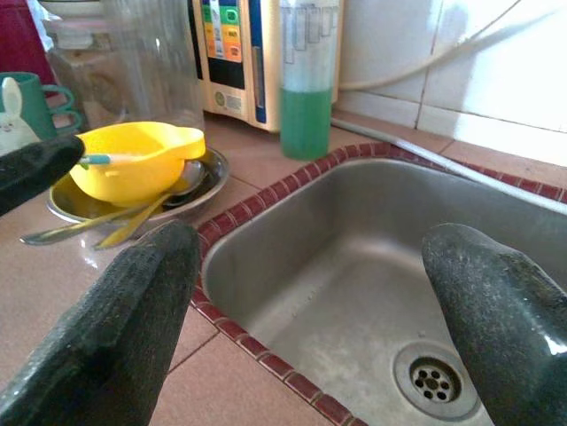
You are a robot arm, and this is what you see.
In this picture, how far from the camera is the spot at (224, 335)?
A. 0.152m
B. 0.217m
B
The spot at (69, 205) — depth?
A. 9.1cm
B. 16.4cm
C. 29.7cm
C
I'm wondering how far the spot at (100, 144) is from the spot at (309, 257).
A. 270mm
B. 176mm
A
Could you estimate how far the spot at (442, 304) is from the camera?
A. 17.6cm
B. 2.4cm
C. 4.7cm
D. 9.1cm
D
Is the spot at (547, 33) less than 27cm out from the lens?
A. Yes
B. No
B
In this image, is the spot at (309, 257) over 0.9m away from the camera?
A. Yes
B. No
B
